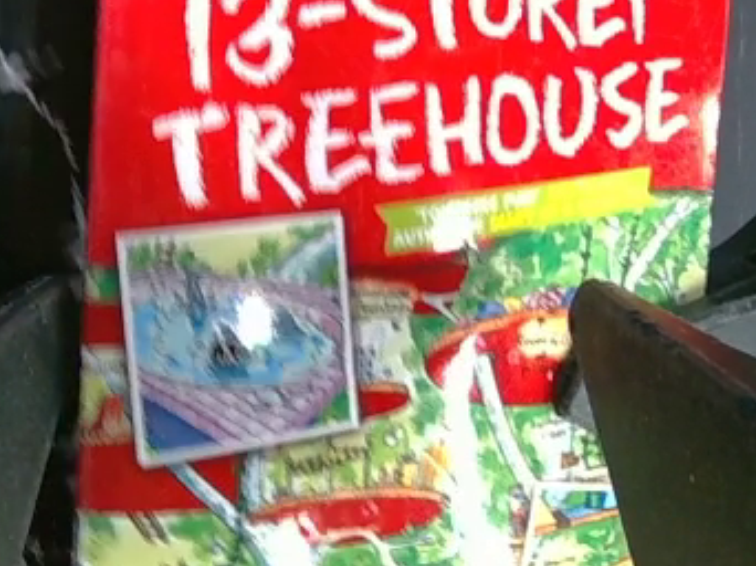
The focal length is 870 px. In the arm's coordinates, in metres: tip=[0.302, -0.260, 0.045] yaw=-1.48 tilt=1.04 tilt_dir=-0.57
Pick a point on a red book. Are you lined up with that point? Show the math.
Red book: pixel (476, 76)
Spot straight below the gripper: (328, 301)
Error right in the image ≈ 0.028 m
Error up in the image ≈ 0.040 m
Image right, in the arm's axes = (cos(yaw), sin(yaw)) = (cos(-1.48), sin(-1.48)) = (0.091, -0.996)
Image up, in the arm's axes = (-sin(yaw), cos(yaw)) = (0.996, 0.091)
Move = error right × image right + error up × image up = 0.028 × (0.091, -0.996) + 0.040 × (0.996, 0.091) = (0.042, -0.024) m
Goal = tip + move = (0.302, -0.260) + (0.042, -0.024) = (0.344, -0.284) m
Length of the move = √(0.042² + (-0.024)²) = 0.048 m
Lined up (within 0.02 m)? 0.048 ≥ 0.02, so no
